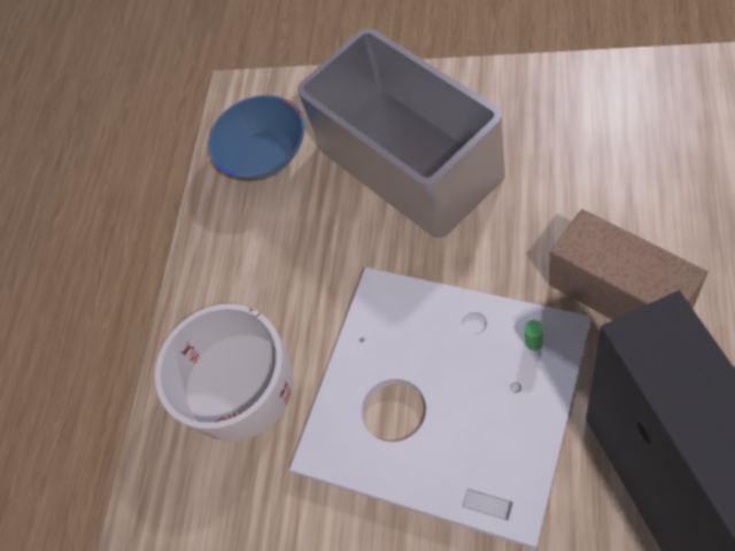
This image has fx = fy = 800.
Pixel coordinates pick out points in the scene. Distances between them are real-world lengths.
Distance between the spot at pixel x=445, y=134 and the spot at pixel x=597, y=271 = 18.8 cm
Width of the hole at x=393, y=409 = 4.4 cm
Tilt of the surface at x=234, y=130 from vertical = 34°
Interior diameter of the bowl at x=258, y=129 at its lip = 7.5 cm
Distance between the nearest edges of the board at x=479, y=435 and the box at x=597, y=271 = 0.8 cm
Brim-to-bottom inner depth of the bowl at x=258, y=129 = 2.4 cm
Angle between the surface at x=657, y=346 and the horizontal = 0°
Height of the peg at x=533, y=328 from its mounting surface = 2.3 cm
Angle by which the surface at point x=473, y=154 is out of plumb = 1°
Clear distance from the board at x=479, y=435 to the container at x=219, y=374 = 2.0 cm
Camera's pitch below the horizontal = 60°
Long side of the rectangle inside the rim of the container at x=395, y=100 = 13.1 cm
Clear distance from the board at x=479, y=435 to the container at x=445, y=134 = 4.0 cm
